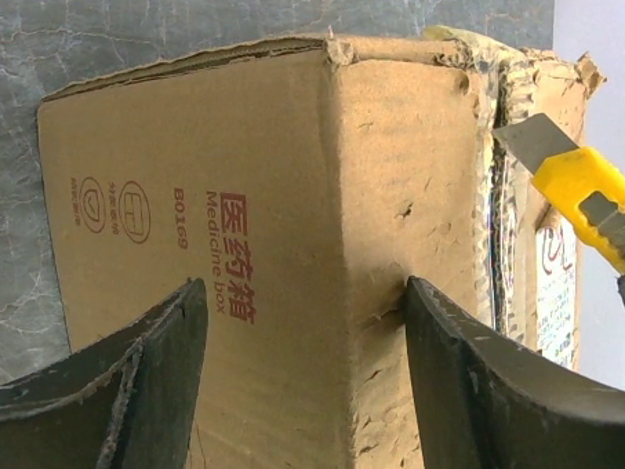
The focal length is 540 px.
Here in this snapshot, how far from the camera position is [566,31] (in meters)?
0.748

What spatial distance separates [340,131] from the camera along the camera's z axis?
120 millimetres

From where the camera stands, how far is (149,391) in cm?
9.7

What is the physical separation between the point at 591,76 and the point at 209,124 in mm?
186

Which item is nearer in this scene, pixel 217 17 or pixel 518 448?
pixel 518 448

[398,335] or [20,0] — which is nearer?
[398,335]

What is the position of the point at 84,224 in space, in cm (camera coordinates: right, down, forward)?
(-9.5, -0.4, 22.4)

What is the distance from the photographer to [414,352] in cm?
13.3

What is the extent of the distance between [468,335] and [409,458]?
70mm

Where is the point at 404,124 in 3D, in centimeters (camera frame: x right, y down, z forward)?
(2.4, -2.8, 13.9)

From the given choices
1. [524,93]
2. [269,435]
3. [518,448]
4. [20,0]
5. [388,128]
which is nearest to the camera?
[518,448]

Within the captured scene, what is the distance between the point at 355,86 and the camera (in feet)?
0.403

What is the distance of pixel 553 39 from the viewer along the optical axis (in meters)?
0.758

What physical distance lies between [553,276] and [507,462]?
0.179m

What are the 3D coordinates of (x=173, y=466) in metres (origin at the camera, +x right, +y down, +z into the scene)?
(-0.029, 0.048, 0.113)

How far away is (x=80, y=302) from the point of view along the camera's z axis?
246 millimetres

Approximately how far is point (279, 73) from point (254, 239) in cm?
4.3

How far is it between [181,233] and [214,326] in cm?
3.1

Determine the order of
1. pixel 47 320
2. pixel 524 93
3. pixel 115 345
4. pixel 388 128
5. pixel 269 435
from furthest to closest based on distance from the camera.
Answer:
pixel 47 320 → pixel 524 93 → pixel 269 435 → pixel 388 128 → pixel 115 345

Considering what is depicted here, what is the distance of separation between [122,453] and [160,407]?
0.067ft

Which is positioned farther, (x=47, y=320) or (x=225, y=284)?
(x=47, y=320)

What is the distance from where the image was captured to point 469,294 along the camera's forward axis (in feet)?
0.579

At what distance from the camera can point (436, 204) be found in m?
0.154
